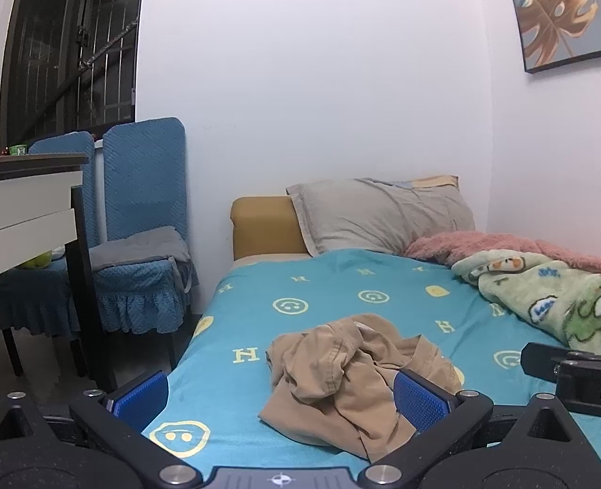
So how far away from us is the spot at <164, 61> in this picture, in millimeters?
1319 mm.

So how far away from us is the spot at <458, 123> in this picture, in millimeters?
1342 mm.

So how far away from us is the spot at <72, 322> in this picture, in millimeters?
1090 mm.

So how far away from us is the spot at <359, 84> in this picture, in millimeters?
1329 mm.

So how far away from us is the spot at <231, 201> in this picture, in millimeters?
1484 mm.

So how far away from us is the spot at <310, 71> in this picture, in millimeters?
1322 mm.

